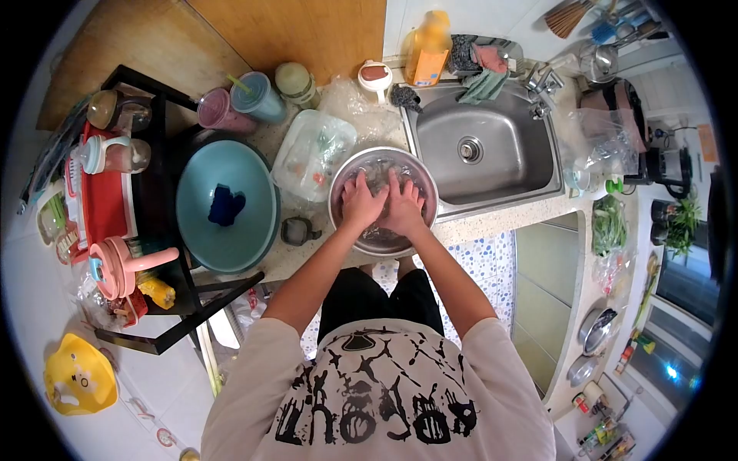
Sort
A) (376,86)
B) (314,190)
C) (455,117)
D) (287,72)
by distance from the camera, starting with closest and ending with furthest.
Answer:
(287,72) → (376,86) → (314,190) → (455,117)

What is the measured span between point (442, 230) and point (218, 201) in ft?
2.131

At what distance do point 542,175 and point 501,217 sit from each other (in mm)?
288

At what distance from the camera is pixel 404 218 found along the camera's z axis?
0.511 m

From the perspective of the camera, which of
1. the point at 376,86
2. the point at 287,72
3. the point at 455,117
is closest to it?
the point at 287,72

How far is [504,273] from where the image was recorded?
1441mm

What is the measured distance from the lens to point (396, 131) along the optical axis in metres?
0.601

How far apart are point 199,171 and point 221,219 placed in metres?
0.160

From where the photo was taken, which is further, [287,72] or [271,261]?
[271,261]

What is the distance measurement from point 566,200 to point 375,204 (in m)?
0.701

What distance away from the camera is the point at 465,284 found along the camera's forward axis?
0.396m

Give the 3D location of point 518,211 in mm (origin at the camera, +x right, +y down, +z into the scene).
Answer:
(485, -43, 622)

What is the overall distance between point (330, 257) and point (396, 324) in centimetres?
26.0

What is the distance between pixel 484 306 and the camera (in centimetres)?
36.6

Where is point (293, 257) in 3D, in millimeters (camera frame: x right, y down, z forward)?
(-198, 91, 658)

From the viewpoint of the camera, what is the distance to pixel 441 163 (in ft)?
2.673

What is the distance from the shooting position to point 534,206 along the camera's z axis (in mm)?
620

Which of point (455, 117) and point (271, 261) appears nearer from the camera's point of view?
point (271, 261)

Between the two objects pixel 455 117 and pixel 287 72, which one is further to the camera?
pixel 455 117

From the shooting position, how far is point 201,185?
569mm

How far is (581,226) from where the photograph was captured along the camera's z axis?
650mm

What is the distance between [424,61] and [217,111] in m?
0.488

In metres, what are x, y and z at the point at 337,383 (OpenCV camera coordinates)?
(-0.034, 0.214, 0.269)
